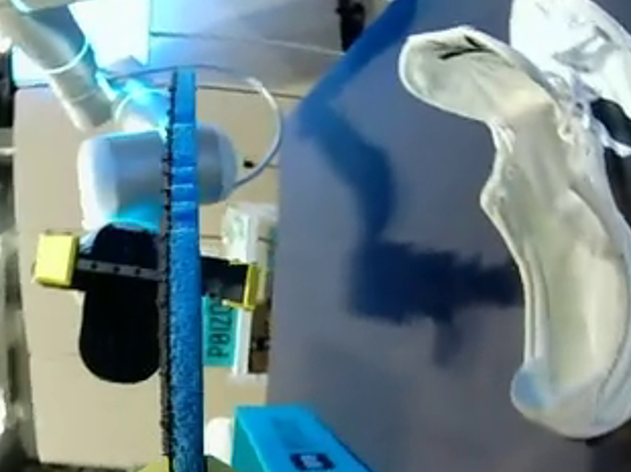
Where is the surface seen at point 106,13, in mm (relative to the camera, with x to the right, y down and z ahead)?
(-847, -1045, 1591)

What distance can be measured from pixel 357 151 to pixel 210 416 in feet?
7.885

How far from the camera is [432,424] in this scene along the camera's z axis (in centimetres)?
42.2

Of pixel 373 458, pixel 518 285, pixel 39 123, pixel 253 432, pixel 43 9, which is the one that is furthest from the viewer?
pixel 39 123

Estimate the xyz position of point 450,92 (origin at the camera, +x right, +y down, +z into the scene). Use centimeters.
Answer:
(7.6, -7.7, 21.7)

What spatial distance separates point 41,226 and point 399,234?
2.134m

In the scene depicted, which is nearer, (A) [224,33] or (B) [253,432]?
(B) [253,432]

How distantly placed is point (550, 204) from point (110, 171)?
0.387 metres

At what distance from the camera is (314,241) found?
84.4 centimetres

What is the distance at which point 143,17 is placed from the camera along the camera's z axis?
1655mm

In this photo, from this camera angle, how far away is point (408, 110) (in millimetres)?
529

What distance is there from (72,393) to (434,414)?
250.8cm

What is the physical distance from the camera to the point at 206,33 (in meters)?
2.171

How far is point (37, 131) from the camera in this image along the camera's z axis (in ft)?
6.214

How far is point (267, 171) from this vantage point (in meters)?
2.272

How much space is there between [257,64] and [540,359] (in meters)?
2.281

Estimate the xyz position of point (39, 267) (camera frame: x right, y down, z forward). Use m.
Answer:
(-0.136, 0.013, 0.182)

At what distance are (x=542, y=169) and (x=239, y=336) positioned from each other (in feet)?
5.656

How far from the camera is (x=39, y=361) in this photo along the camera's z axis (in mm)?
2096

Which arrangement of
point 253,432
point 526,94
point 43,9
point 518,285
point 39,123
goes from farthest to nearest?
point 39,123 → point 253,432 → point 43,9 → point 518,285 → point 526,94

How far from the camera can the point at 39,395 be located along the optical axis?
211.4 centimetres

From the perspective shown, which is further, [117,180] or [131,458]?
[131,458]

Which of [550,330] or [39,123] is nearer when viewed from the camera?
[550,330]
